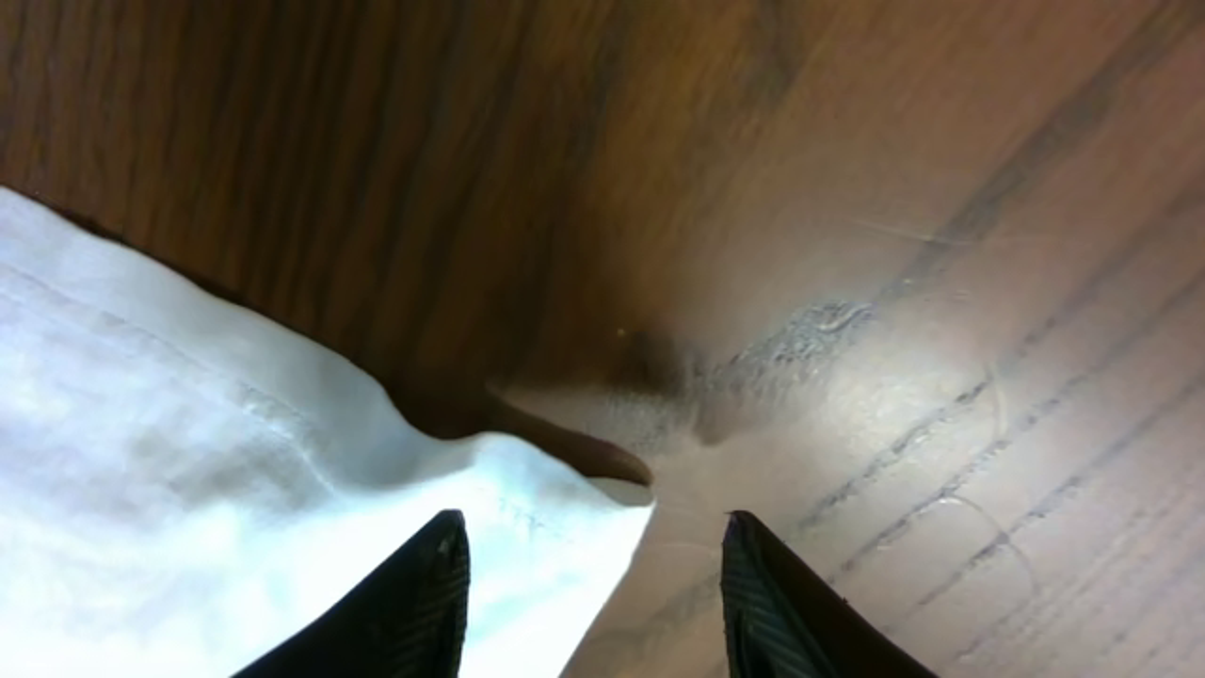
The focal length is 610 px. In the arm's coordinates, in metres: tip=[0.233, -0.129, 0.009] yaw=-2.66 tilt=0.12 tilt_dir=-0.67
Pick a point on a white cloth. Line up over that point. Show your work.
White cloth: at (223, 477)
Where the gripper would land: (602, 485)
Error right in the picture ≈ -0.076 m
Error up in the picture ≈ -0.001 m
Picture right, in the arm's axes = (cos(yaw), sin(yaw)) = (cos(-2.66), sin(-2.66)) = (-0.886, -0.463)
Picture up, in the arm's axes = (-sin(yaw), cos(yaw)) = (0.463, -0.886)
Move = error right × picture right + error up × picture up = -0.076 × (-0.886, -0.463) + (-0.001) × (0.463, -0.886) = (0.067, 0.036) m
Goal = tip + move = (0.233, -0.129) + (0.067, 0.036) = (0.300, -0.093) m
Length of the move = √(0.067² + 0.036²) = 0.076 m
Already lined up (within 0.02 m)? 0.076 ≥ 0.02, so no
